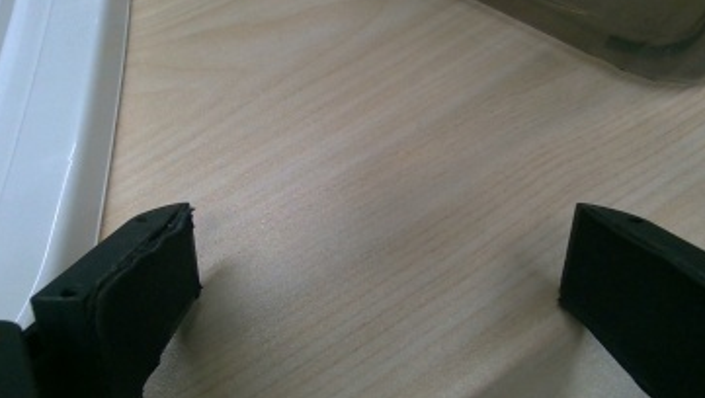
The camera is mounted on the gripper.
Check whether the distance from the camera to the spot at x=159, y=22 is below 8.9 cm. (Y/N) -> N
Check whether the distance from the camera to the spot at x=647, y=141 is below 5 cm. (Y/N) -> N
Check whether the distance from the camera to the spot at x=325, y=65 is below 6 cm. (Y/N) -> N
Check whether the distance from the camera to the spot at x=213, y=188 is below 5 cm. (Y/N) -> N
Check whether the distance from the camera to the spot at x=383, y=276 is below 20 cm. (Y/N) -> Y
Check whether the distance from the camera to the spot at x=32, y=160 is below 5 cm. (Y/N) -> N
